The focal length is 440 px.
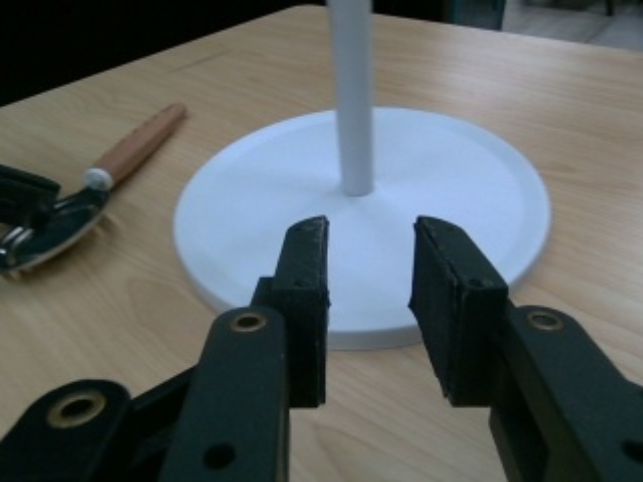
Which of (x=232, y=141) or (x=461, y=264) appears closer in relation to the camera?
(x=461, y=264)

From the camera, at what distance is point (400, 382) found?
0.553 feet

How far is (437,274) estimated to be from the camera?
0.084 m

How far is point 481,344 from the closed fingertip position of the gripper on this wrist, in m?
0.040

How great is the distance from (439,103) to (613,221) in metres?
0.172

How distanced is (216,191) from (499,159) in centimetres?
17.3

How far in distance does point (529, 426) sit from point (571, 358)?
16 millimetres

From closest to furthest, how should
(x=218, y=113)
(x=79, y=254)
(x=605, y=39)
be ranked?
(x=79, y=254), (x=218, y=113), (x=605, y=39)

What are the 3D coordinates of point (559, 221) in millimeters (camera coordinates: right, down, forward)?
(130, -10, 229)

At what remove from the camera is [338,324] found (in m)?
0.179

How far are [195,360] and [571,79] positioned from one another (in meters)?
0.377

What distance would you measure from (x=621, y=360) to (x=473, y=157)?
0.144 m

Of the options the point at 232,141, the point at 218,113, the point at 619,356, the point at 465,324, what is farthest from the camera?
the point at 218,113

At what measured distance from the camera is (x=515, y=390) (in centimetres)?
7.1

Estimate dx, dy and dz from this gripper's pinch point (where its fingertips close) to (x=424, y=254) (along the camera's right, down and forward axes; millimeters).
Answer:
(7, -4, -18)

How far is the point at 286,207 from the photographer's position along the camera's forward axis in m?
0.247

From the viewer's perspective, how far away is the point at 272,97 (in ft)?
1.275

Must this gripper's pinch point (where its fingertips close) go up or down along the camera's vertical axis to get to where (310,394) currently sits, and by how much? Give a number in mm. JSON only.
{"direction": "down", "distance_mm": 22}

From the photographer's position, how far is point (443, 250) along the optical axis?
8.6 centimetres

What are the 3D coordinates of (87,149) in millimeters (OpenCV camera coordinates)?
(-180, -71, 347)

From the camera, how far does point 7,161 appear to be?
0.345m

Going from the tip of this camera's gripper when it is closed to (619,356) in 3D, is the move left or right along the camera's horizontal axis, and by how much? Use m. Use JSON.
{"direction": "right", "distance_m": 0.103}

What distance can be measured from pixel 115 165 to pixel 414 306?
25.0 cm

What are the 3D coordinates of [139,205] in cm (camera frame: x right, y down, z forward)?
(-11.3, -2.2, 27.9)

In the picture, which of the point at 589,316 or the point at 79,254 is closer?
the point at 589,316

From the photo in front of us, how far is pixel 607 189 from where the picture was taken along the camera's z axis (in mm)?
246

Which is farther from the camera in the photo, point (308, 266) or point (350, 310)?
point (350, 310)
